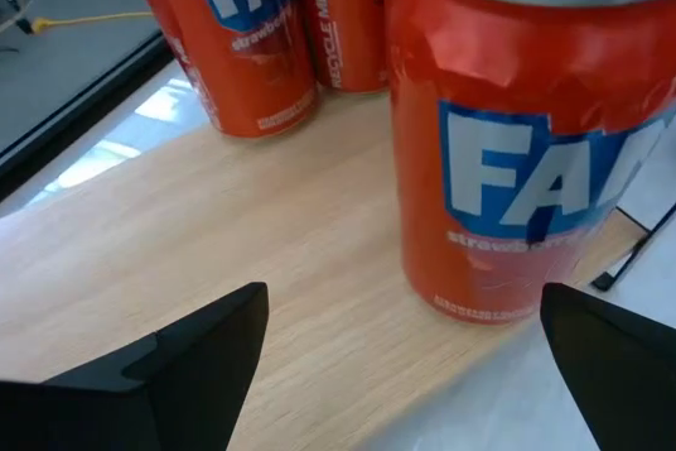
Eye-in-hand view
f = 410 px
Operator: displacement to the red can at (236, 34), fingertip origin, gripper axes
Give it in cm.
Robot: left by 6.6 cm / up by 7.4 cm / forward by 9.6 cm
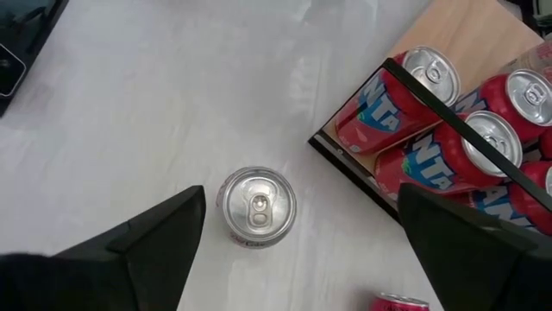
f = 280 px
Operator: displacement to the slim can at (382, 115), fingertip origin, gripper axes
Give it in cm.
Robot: right by 8.2 cm / up by 0.4 cm / forward by 14.0 cm
